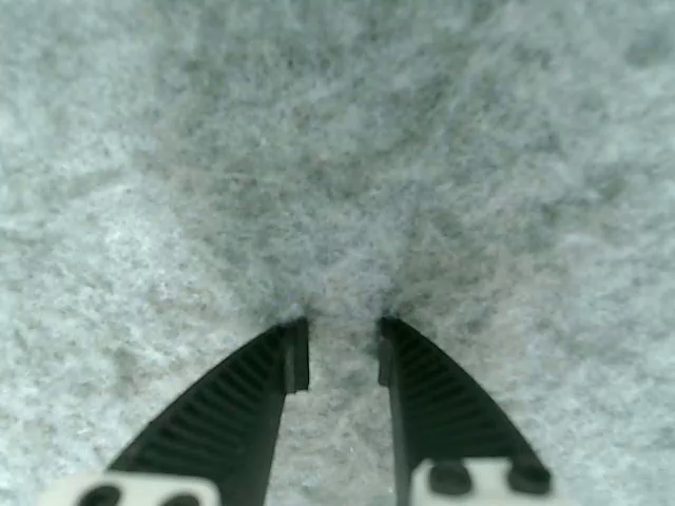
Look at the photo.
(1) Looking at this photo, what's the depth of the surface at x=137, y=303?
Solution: 13.7 cm
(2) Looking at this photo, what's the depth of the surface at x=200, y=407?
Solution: 9.7 cm
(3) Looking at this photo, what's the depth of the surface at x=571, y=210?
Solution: 12.0 cm
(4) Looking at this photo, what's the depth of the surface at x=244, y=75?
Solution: 10.6 cm
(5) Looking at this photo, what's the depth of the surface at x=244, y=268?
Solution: 13.2 cm
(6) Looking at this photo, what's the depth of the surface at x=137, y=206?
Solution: 12.2 cm
